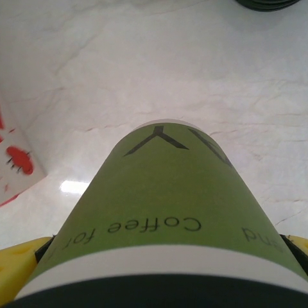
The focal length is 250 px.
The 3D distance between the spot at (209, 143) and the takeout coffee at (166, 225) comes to 0.059 meters.
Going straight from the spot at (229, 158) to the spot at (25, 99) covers 0.244 meters.
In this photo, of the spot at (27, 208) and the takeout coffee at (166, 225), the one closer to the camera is the takeout coffee at (166, 225).
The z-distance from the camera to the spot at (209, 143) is 0.109 meters.
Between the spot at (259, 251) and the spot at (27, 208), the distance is 0.348 meters.
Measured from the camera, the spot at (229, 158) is 0.265 meters away.
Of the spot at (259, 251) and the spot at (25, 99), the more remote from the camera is the spot at (25, 99).
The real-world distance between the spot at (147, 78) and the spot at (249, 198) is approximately 0.209 meters.
